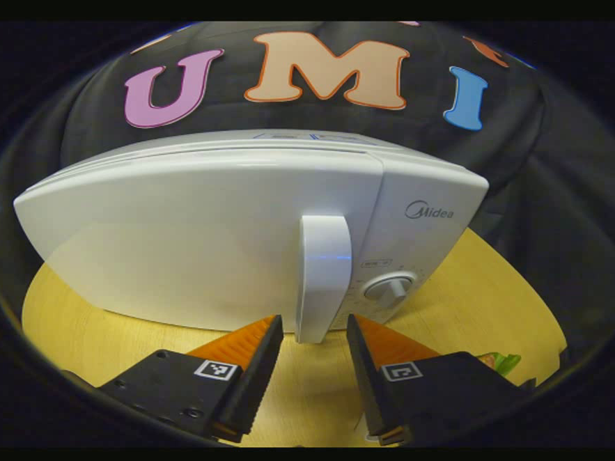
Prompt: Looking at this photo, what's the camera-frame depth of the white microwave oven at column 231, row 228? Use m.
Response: approximately 0.116m

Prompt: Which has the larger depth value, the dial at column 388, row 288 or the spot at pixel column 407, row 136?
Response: the spot at pixel column 407, row 136

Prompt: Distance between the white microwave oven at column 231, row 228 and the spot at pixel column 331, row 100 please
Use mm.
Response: approximately 441mm

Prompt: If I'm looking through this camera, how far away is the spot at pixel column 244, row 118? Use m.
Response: approximately 0.425m

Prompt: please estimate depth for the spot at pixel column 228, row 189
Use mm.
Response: approximately 99mm

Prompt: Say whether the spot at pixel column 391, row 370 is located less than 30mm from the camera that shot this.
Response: no

